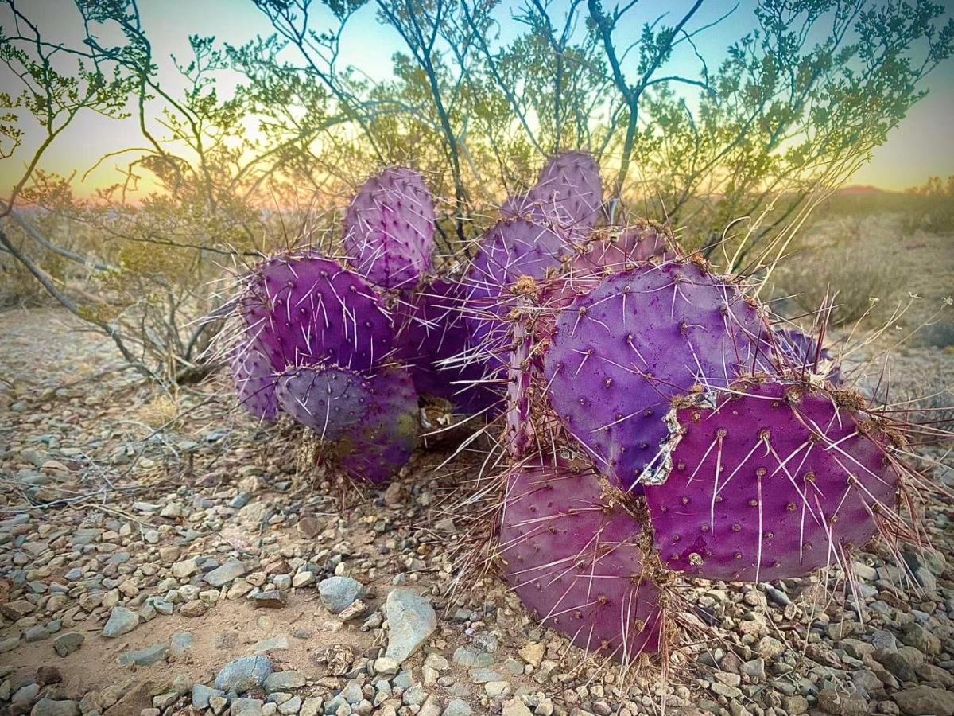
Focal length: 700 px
A grasp on the rock at x=407, y=624 requires a jaw opening of about 37 millimetres.
Straight-line distance, the rock at x=407, y=624 to the purple prickly pear cactus at x=769, y=483: 262 millimetres.
